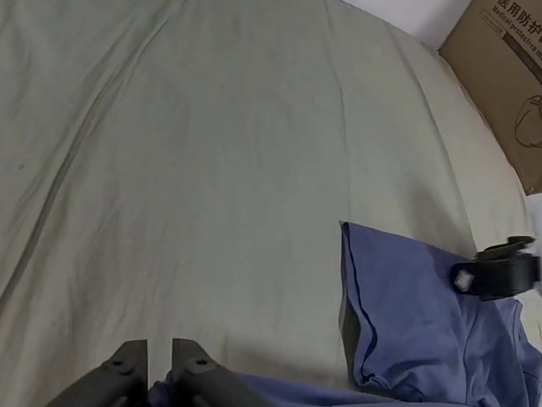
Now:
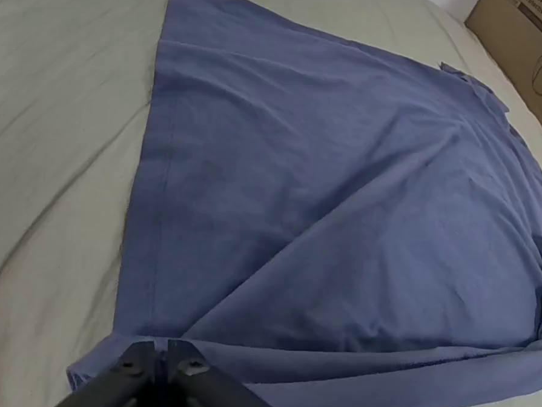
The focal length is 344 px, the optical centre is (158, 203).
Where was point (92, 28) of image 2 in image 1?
out of view
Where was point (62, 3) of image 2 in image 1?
out of view
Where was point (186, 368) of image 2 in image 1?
on the gripper
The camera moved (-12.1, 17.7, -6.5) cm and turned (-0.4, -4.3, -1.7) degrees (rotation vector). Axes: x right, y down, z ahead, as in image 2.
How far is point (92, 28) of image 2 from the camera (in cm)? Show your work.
Same point in image 1: out of view, so can't triangulate
Depth by eye: about 29.7 cm
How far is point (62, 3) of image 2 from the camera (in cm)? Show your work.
Same point in image 1: out of view, so can't triangulate
Depth by eye: about 32.0 cm
